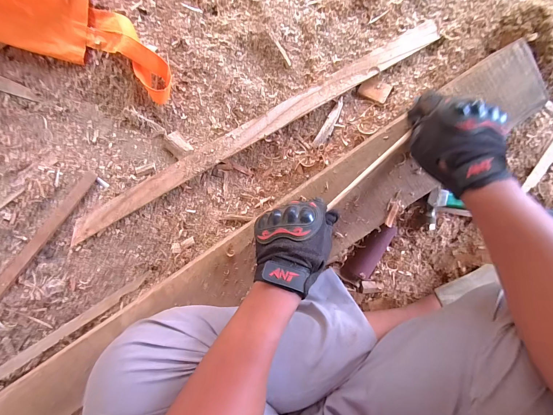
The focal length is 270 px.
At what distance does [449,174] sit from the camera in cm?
32.6

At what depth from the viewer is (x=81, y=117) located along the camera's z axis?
487 mm

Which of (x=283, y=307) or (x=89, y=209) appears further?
(x=89, y=209)

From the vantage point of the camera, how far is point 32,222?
478 millimetres

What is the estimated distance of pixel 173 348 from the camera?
1.036 ft

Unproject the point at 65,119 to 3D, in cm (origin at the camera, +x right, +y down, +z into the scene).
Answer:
(-37.8, -15.8, 48.5)

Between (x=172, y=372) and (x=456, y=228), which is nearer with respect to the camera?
(x=172, y=372)

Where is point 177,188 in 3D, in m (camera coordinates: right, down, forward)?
(-0.177, -0.033, 0.485)

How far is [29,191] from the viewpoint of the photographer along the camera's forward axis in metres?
0.470

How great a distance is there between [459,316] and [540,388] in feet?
0.336

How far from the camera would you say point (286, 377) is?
14.53 inches

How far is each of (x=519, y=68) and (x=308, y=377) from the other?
0.558 m

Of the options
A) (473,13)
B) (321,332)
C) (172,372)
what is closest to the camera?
(172,372)

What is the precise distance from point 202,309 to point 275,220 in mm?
158

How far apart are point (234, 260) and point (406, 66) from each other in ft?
1.461

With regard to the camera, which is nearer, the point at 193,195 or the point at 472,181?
the point at 472,181

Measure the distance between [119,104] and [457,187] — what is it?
0.543 m

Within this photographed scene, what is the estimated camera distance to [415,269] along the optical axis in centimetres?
49.8

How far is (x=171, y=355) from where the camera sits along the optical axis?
311mm

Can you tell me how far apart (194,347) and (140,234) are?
0.831 feet

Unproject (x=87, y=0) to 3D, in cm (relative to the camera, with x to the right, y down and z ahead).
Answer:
(-30.7, -33.5, 43.9)

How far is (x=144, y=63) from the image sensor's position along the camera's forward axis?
0.447m

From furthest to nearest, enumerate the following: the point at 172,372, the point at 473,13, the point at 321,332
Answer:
the point at 473,13, the point at 321,332, the point at 172,372
